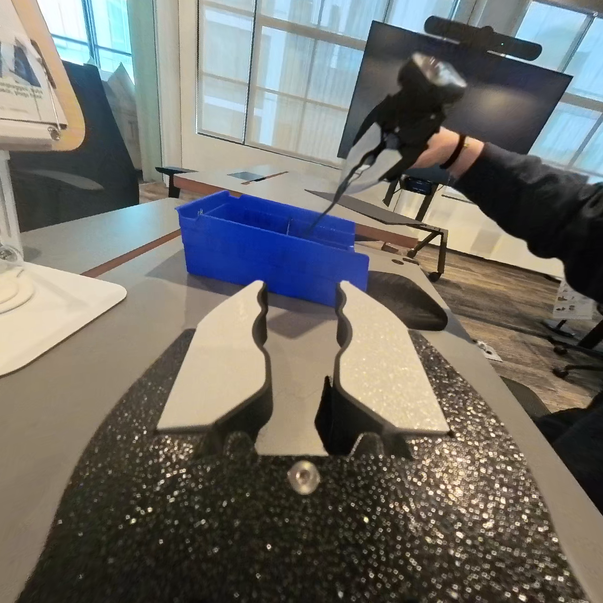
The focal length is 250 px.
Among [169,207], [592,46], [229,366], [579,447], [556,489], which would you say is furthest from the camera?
[592,46]

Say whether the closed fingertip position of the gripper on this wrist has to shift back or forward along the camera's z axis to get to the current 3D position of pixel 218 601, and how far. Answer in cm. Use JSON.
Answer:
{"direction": "back", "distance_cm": 10.8}

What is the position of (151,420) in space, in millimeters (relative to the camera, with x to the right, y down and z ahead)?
(-38, 30, 63)

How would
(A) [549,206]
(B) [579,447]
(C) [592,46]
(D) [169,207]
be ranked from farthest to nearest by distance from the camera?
(C) [592,46] > (D) [169,207] > (A) [549,206] > (B) [579,447]

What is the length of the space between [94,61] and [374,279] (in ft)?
17.214

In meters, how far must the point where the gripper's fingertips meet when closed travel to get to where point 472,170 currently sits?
0.412

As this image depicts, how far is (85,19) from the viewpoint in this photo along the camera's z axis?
3.235 m

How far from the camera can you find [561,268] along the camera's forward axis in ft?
12.846

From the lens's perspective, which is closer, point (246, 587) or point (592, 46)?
point (246, 587)

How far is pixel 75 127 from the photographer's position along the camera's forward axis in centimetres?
31.0

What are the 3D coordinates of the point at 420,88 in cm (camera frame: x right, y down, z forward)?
(12.1, -21.7, 25.7)

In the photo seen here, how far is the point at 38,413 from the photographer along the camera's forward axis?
19.0 centimetres

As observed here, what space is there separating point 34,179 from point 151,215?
41.3cm

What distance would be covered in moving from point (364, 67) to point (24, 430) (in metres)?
2.920

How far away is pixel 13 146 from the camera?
0.807 ft

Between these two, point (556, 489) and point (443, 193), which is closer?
point (556, 489)

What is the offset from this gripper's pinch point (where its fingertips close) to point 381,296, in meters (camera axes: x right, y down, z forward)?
(0.144, -0.001, 0.314)

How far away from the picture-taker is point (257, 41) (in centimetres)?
316.9

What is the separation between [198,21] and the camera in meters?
3.128

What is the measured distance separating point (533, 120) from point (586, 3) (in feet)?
5.848

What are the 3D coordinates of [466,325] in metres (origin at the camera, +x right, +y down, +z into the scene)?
(1.331, 0.191, 2.040)

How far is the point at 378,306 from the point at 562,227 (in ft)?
1.473

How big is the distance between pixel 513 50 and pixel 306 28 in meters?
2.377

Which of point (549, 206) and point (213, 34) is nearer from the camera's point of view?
point (549, 206)

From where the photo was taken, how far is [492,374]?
0.358 metres

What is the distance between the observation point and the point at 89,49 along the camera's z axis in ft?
11.114

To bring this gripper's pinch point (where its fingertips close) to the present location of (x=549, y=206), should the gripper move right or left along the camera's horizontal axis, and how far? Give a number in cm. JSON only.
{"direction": "right", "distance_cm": 35.9}
